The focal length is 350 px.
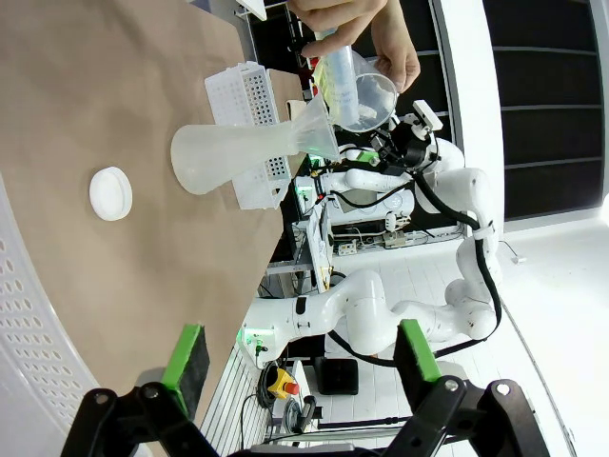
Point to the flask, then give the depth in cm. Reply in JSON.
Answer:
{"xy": [228, 156], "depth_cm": 43.9}

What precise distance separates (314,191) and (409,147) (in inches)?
53.79

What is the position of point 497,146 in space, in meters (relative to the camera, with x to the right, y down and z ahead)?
(2.472, -1.125, 3.825)

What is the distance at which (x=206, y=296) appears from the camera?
0.488 m

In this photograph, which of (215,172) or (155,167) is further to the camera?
(215,172)

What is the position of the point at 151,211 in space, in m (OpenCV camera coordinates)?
(-0.181, -0.027, 0.382)

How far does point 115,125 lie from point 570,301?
4.053 metres

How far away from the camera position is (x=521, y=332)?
275.9cm

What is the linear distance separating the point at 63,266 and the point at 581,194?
567.5 cm

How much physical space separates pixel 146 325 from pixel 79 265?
111 millimetres

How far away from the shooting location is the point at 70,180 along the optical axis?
0.255 metres

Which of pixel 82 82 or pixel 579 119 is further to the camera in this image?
pixel 579 119

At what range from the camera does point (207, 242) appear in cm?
51.7

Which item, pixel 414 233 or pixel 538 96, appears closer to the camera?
pixel 538 96

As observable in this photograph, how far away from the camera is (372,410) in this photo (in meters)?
2.596

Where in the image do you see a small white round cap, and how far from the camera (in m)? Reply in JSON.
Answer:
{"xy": [110, 194], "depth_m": 0.302}

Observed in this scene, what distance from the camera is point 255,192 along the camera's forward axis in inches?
25.86

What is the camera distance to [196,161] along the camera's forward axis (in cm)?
43.7

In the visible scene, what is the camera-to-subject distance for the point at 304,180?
1.998 metres
